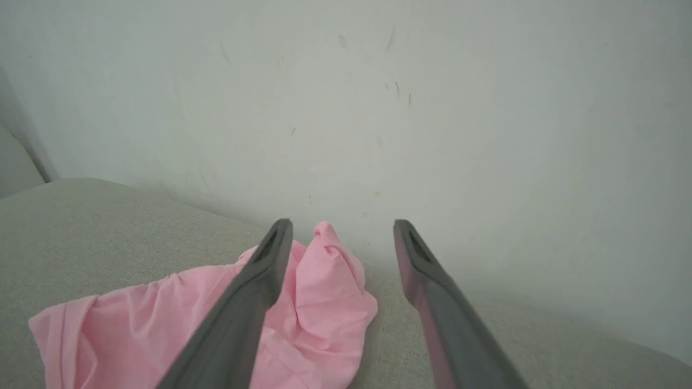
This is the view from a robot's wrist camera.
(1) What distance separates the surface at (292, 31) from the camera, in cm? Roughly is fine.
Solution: 36 cm
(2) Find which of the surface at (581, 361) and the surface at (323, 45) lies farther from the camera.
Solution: the surface at (323, 45)
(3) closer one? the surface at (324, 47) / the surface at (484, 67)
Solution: the surface at (484, 67)
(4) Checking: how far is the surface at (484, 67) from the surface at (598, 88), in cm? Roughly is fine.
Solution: 12 cm
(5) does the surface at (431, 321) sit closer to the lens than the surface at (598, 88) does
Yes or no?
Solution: yes
